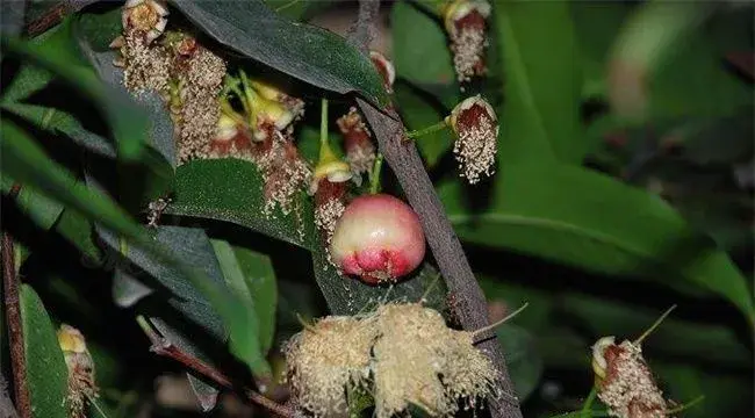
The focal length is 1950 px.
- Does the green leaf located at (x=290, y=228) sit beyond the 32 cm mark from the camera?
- yep
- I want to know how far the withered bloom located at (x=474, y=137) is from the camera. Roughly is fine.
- approximately 62 cm
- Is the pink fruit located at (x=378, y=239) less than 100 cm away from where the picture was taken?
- yep
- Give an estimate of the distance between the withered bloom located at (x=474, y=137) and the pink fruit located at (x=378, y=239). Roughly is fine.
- approximately 5 cm
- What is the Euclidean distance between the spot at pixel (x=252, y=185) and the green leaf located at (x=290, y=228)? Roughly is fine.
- approximately 2 cm
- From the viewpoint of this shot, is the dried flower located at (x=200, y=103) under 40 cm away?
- nope
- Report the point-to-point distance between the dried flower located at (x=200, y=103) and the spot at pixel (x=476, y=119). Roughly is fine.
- approximately 9 cm
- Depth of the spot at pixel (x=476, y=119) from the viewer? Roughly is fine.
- approximately 61 cm
